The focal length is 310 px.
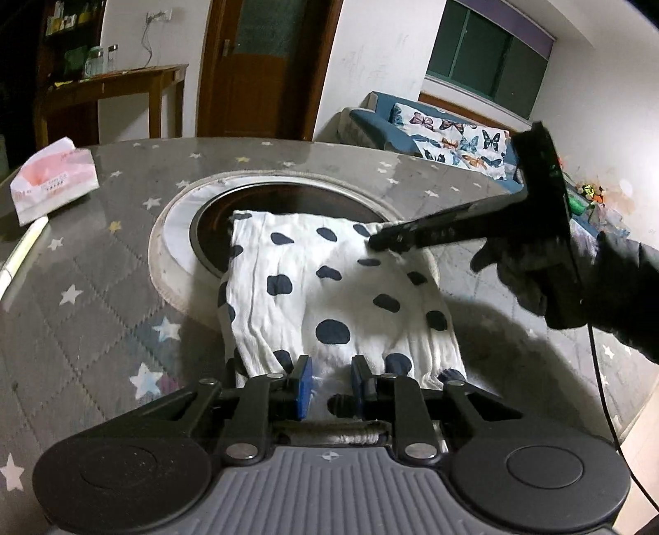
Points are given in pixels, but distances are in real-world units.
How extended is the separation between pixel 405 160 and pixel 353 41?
1.740 m

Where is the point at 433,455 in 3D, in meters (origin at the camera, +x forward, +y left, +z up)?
(0.058, -0.023, -0.037)

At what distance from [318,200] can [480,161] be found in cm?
231.3

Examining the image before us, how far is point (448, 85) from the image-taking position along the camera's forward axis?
2328 millimetres

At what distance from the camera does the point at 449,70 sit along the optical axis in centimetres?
240.8

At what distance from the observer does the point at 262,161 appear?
45.3 centimetres

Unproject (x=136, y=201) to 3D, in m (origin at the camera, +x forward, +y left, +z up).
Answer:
(0.308, 0.236, 0.107)

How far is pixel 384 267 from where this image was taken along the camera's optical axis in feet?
0.812

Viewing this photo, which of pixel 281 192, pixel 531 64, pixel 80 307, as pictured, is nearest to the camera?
pixel 80 307

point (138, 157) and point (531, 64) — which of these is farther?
point (531, 64)

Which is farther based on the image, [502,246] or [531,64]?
[531,64]

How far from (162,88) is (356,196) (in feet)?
4.415

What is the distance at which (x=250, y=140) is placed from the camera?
53.1cm

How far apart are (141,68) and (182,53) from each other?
362mm

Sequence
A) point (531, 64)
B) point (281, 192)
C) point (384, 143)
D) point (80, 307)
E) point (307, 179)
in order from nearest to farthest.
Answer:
point (80, 307) < point (281, 192) < point (307, 179) < point (384, 143) < point (531, 64)

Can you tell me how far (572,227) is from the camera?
18.8 cm

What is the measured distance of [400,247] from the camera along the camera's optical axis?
0.830 ft

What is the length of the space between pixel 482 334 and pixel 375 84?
7.376 ft

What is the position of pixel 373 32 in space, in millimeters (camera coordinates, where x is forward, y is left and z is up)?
(1572, -301, 1801)

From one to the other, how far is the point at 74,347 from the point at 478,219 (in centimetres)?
31.0

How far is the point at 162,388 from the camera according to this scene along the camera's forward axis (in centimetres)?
16.2

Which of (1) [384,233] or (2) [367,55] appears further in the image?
(2) [367,55]

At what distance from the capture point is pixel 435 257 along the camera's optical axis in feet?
1.111
